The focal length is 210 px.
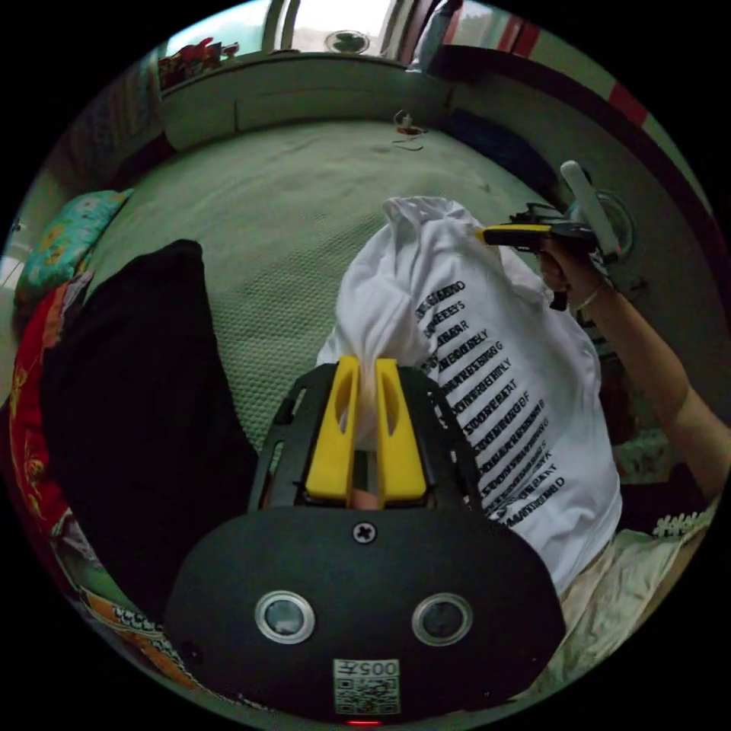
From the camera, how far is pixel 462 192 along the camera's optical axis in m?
0.41

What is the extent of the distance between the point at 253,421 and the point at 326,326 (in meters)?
0.13

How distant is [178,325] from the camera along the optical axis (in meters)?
0.16

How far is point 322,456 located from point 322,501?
0.052 feet

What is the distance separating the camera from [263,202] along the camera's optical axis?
0.30 metres

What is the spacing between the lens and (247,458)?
0.19 metres

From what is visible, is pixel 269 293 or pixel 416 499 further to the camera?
pixel 269 293

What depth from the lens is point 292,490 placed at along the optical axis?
60mm

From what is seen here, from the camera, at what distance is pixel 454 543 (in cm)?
4.3

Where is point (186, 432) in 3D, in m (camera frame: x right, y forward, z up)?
(-0.163, 0.147, -0.055)

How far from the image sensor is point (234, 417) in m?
0.19

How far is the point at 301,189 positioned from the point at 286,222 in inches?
5.08

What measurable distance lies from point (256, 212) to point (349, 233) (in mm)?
185

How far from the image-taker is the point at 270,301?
24.0cm

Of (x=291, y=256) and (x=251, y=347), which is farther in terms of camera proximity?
(x=291, y=256)

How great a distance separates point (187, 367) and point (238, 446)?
0.09 m

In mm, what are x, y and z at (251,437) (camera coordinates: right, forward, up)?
(-118, 194, -67)

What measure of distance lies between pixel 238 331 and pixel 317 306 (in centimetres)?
9.9

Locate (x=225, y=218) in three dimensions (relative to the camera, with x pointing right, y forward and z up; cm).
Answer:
(-26.2, 28.0, 28.0)

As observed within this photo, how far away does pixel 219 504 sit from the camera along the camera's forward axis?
14.6 cm

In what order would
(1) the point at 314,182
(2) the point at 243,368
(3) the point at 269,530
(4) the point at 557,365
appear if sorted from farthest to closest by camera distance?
1. (1) the point at 314,182
2. (4) the point at 557,365
3. (2) the point at 243,368
4. (3) the point at 269,530

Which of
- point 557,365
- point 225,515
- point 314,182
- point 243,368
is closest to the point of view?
point 225,515

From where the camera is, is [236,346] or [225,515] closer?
[225,515]
